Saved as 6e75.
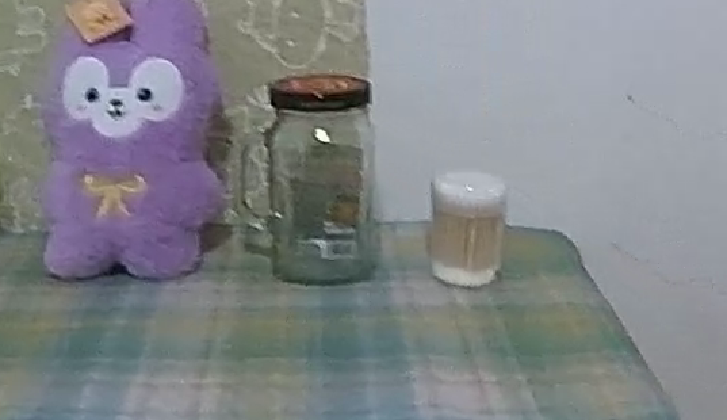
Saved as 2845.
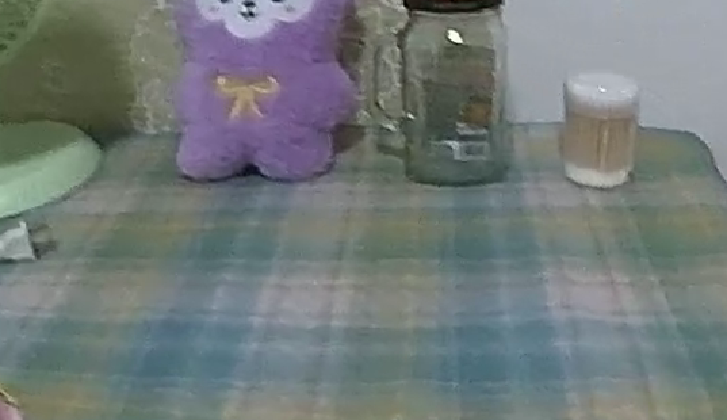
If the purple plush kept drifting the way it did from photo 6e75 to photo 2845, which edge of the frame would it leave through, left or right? Right.
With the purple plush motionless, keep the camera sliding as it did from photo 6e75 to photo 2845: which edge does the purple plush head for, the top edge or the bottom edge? The top edge.
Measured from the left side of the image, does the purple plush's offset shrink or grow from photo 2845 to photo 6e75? Shrink.
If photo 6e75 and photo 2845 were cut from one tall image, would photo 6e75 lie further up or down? Up.
